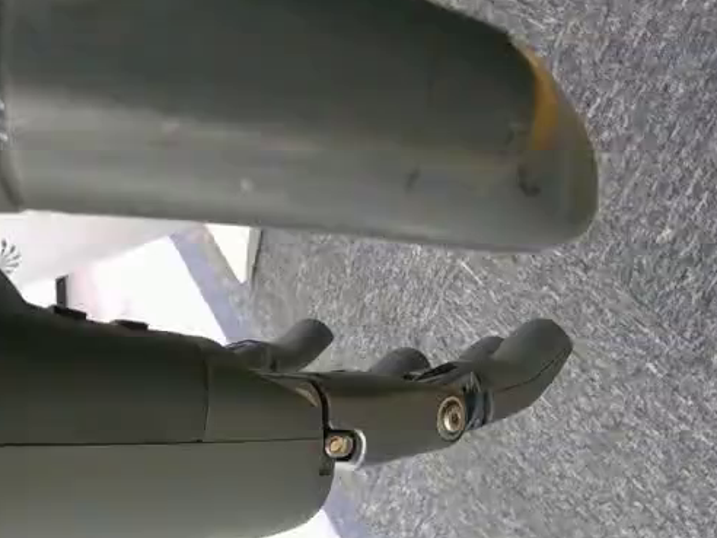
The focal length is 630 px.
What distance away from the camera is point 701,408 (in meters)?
0.566

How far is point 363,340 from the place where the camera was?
1.015 m

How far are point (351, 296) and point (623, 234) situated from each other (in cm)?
50.3

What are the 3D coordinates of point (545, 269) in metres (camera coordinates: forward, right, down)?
(0.703, 0.212, 0.000)

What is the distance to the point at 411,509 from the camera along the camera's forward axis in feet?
3.125

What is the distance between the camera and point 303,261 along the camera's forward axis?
114.0cm

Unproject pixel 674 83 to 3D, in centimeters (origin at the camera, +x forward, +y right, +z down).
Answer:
(55.5, 28.3, -16.6)

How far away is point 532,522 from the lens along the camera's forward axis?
75.1 centimetres

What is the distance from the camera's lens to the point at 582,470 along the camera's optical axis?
0.685 m

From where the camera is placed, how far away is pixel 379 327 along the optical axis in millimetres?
976

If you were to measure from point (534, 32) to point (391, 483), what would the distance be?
0.687m

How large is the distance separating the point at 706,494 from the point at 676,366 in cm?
12.4

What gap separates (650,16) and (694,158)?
0.136m

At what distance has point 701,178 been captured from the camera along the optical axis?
0.545m

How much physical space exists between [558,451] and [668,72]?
1.378 ft

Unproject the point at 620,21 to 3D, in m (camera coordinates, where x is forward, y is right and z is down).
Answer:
(0.591, 0.248, -0.234)

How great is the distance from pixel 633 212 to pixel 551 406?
245 millimetres

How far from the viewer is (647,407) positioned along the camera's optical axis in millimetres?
611
